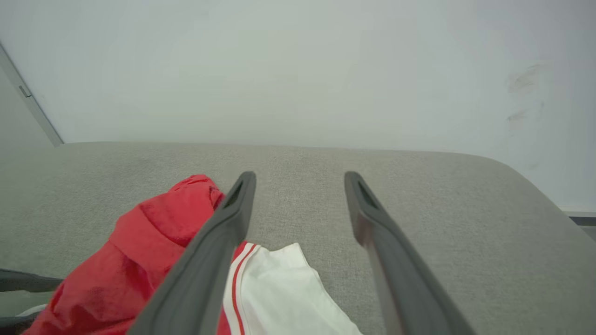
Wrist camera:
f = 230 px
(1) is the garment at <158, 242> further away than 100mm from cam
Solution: Yes.
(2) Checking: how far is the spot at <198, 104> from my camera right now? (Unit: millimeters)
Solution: Its depth is about 635mm.
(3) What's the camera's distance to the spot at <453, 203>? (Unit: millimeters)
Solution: About 319mm.
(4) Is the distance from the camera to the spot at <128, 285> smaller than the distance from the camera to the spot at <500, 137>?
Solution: Yes.
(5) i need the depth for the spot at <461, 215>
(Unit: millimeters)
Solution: Roughly 299mm.
